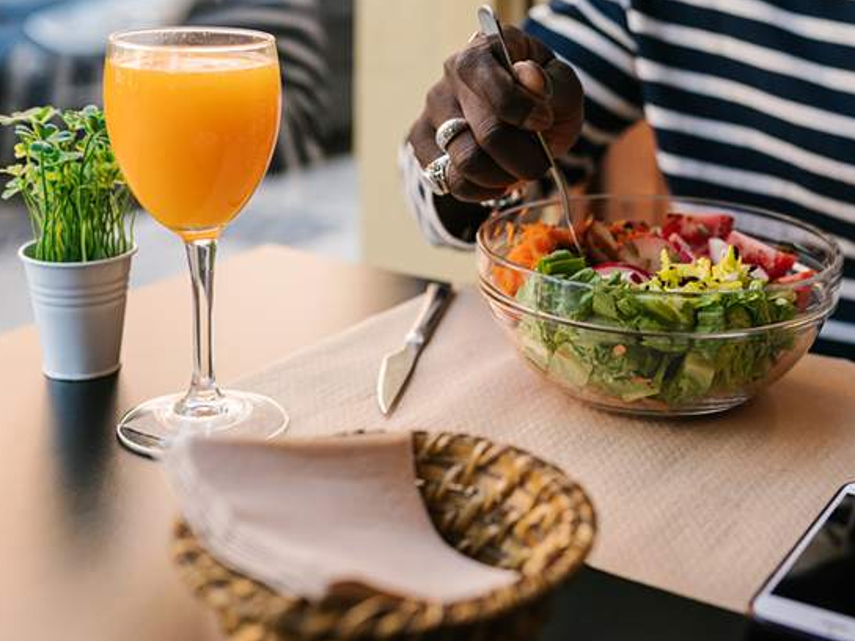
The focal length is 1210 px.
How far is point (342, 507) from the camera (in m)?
0.583
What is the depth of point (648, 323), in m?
0.877
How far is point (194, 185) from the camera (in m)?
0.861
